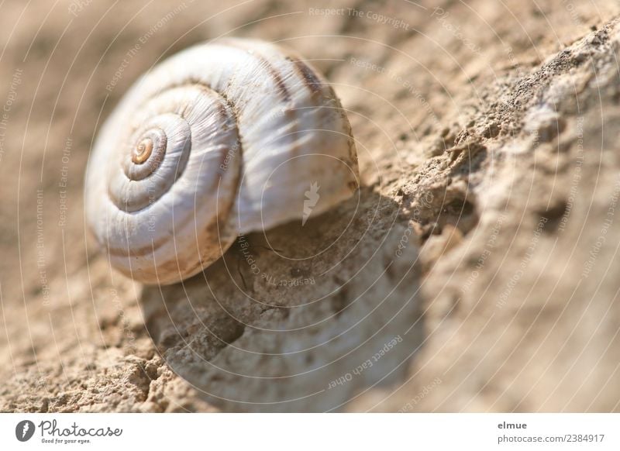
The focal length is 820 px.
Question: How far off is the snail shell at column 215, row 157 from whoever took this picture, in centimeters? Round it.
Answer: 4 cm

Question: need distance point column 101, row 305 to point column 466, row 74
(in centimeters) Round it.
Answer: 3 cm

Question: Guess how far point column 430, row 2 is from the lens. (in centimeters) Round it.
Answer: 5 cm

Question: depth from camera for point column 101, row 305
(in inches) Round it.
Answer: 2 in

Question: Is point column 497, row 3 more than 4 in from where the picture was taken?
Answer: No

